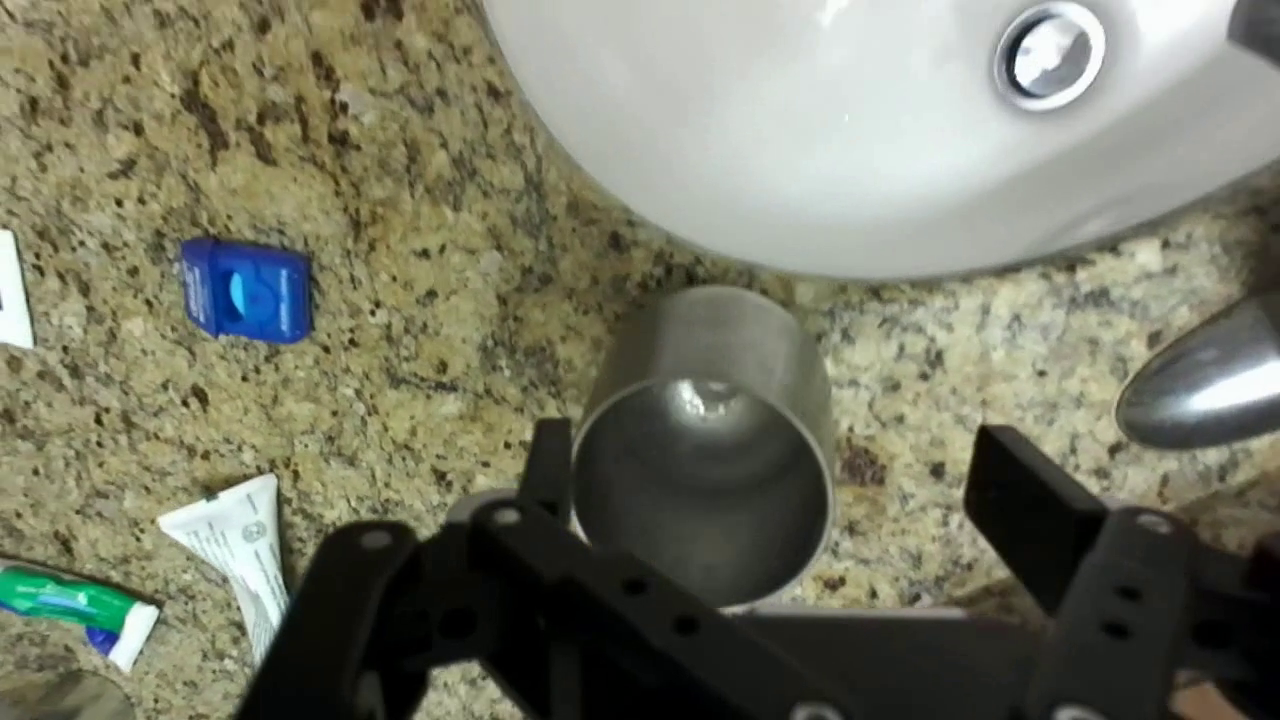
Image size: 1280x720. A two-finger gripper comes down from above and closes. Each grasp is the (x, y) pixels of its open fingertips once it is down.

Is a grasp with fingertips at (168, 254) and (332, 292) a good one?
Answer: Yes

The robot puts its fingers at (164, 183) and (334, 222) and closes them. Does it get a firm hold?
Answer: No

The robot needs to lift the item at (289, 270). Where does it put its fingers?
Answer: [[247, 220], [251, 349]]

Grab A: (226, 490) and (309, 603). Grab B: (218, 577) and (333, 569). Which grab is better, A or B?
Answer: B

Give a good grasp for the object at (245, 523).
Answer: [[248, 473], [278, 618]]

